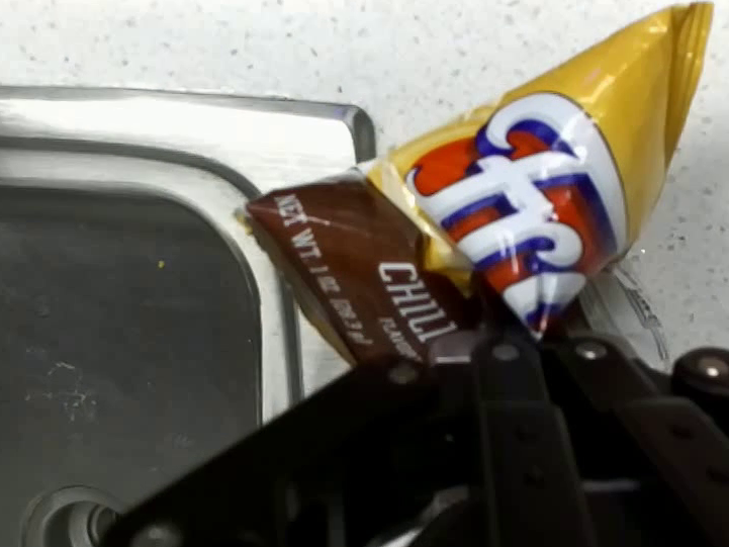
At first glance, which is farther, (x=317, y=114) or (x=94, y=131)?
(x=94, y=131)

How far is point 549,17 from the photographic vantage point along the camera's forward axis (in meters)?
0.241

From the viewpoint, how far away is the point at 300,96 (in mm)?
268

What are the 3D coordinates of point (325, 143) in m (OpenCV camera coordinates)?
(-0.014, -0.047, 0.265)

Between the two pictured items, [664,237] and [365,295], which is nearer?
[365,295]

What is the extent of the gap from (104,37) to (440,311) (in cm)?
19.8

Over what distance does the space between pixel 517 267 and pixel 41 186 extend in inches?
9.43

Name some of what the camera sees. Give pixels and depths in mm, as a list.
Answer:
- packet (468,207): 142 mm

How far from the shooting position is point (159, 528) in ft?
0.293

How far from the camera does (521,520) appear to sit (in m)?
0.081

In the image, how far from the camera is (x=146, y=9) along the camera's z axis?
27.3 cm

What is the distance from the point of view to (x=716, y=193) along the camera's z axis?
0.797 ft

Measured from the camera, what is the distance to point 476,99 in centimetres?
25.3

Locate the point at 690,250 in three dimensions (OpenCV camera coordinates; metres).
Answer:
(0.111, -0.008, 0.250)

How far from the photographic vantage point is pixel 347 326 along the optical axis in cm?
16.0

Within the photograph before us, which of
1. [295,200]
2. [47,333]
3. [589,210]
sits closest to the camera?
[589,210]

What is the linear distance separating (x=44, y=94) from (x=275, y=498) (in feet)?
0.811

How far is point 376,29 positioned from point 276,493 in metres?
0.197
